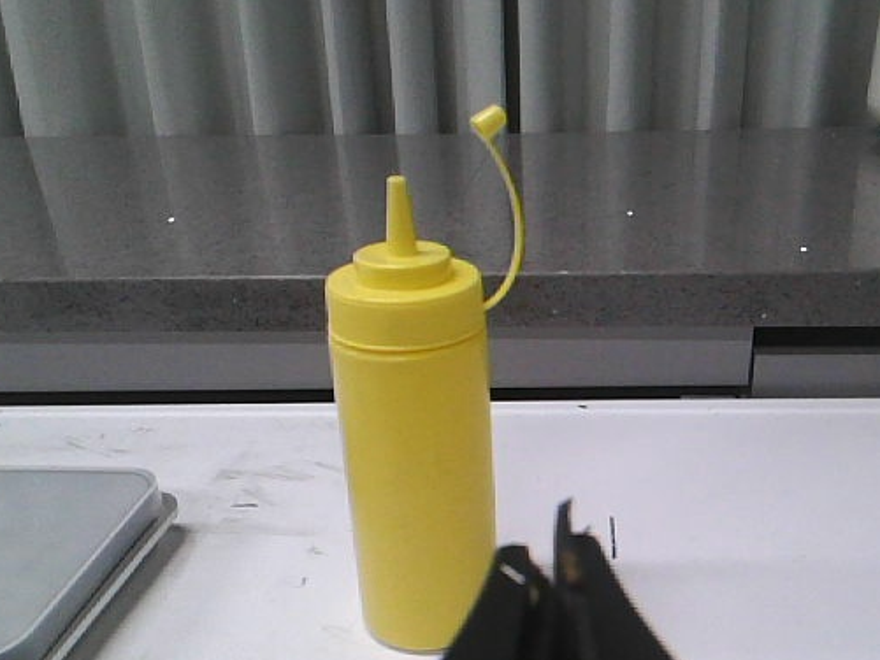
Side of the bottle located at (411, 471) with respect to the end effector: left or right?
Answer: Left.
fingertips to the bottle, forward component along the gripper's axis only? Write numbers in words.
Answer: Two hundred six millimetres.
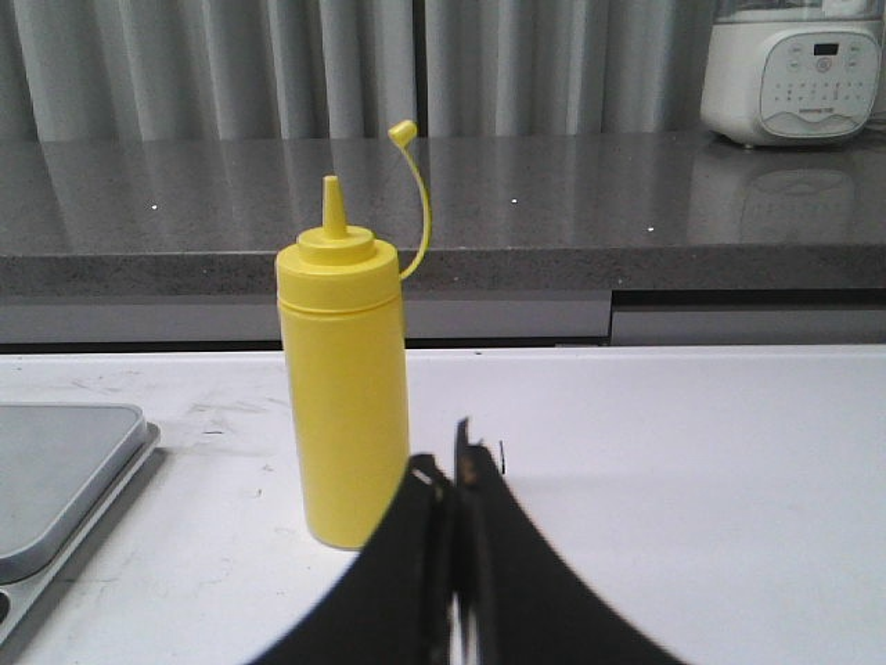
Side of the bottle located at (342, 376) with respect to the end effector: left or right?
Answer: Left.
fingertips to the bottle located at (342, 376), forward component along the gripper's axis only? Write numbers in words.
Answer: Two hundred five millimetres.
